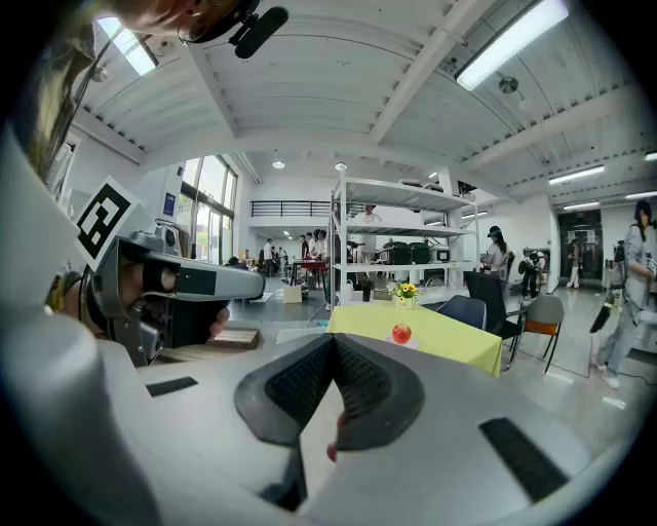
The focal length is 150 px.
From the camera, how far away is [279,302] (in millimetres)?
2736

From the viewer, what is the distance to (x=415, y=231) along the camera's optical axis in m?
1.850

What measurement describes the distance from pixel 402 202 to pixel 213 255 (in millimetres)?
5974

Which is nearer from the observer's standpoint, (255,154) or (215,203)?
(215,203)

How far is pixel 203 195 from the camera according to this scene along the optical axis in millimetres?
3895

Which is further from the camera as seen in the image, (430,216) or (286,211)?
(286,211)

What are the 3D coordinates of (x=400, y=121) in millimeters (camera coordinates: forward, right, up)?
(1571, 914, 1834)

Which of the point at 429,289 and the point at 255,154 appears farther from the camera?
the point at 255,154

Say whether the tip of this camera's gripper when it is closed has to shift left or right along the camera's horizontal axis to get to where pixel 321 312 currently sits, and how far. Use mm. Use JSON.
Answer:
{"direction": "left", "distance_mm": 152}

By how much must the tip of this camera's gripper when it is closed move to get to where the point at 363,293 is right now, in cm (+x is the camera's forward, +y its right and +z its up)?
(143.5, 32.7, -29.9)

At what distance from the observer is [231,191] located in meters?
5.681

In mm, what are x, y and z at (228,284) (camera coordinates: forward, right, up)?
(123, -93, -23)

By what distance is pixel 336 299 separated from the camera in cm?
188.6

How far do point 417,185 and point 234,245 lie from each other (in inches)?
264.51

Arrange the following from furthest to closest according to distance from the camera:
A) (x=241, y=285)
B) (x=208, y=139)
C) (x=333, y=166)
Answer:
(x=333, y=166)
(x=208, y=139)
(x=241, y=285)

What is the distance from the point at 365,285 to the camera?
5.024 ft

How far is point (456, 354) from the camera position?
0.441 meters

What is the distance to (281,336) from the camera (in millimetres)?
1587

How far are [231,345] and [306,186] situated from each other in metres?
7.019

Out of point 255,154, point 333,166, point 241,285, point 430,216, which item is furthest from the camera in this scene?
point 333,166

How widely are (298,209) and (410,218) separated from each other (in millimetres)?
4794

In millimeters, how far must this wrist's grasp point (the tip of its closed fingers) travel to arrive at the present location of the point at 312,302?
2746

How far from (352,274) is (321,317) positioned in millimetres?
768

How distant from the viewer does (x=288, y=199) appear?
687.0 centimetres

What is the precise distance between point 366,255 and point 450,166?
2.244m

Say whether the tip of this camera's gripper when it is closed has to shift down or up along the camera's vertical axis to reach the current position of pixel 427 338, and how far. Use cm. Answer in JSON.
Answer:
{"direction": "down", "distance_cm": 30.8}

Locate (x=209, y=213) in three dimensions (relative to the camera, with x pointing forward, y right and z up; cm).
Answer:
(443.2, -423.4, 157.8)
